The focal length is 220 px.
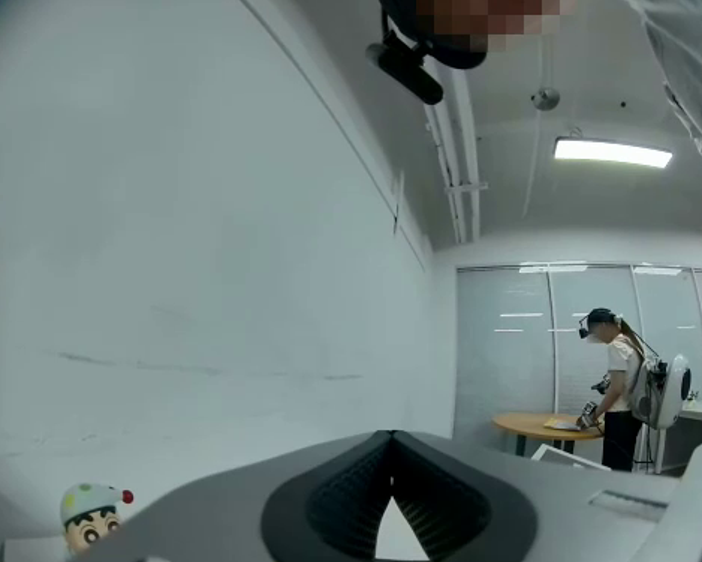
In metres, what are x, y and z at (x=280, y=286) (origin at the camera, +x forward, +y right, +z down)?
(0.650, -0.201, 0.014)

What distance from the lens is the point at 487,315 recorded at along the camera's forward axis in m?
2.01

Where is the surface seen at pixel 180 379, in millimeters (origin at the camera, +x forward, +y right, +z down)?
(385, -354, 181)

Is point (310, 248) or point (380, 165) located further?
point (380, 165)

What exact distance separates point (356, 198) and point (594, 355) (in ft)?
8.22

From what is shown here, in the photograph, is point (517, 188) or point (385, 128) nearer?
point (385, 128)

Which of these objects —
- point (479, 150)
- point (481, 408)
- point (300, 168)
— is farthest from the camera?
point (479, 150)

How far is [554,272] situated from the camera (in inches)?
71.16

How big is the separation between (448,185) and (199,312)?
1931mm

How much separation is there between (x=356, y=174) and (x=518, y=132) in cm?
189.1

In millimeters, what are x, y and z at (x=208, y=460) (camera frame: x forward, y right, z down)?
(374, -337, 376)

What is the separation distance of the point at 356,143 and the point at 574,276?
7.843 feet

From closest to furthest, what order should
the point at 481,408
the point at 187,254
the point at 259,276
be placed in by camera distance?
the point at 187,254
the point at 259,276
the point at 481,408

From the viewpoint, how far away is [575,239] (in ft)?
5.84

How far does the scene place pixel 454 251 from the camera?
2406 mm

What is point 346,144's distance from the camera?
103.1 centimetres

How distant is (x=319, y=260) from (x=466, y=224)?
77.90 inches

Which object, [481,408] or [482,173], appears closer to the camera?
[481,408]

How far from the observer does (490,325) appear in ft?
6.43

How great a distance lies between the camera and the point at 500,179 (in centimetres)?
229.9

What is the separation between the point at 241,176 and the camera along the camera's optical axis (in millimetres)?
566

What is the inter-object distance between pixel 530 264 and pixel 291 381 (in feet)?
8.22

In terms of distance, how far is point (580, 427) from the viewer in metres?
0.71
